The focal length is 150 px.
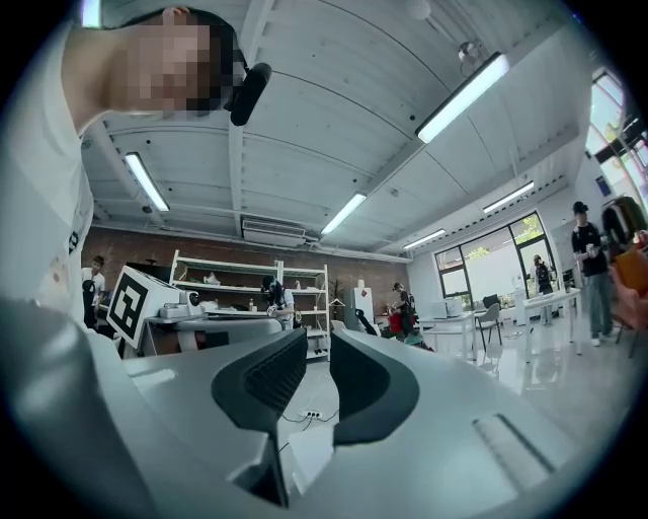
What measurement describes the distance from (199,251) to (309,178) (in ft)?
9.57

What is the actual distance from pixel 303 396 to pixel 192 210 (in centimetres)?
379.6

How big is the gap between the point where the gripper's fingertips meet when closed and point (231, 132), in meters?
1.92

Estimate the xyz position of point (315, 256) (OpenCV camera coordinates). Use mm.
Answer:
(-194, 19, 4168)

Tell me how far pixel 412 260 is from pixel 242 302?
577.7cm

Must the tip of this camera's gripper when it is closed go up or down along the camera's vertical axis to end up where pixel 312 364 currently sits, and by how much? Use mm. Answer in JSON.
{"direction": "down", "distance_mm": 1984}

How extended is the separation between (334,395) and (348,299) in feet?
7.61

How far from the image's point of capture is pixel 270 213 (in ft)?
9.80

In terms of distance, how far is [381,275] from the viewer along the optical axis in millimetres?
4992

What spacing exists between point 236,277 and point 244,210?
1.46 meters

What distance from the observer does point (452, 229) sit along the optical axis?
3.85 metres

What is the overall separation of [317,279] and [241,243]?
205.4 cm

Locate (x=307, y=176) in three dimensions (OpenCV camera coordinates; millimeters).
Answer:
(-226, -1178, 2132)

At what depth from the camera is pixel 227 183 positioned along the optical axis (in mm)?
2096

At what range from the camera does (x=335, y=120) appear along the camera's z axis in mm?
1331

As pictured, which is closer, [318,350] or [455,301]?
[455,301]

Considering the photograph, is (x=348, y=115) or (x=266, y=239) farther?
(x=266, y=239)

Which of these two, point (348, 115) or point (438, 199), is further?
point (438, 199)

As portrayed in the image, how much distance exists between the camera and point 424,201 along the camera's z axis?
2.65m

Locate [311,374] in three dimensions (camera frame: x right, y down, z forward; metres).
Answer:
(-0.181, 1.923, 2.138)

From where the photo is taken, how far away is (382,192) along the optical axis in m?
2.47

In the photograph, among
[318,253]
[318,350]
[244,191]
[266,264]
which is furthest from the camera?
[318,253]

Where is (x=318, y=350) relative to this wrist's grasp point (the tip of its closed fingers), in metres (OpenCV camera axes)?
(-0.080, 1.956, 2.885)

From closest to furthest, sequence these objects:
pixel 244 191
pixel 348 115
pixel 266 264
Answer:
pixel 348 115
pixel 244 191
pixel 266 264

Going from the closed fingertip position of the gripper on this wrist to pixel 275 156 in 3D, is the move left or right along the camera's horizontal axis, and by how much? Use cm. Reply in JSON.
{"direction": "left", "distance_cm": 59.6}

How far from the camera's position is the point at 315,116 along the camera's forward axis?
1279 mm

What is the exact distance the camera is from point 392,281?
514.4 cm
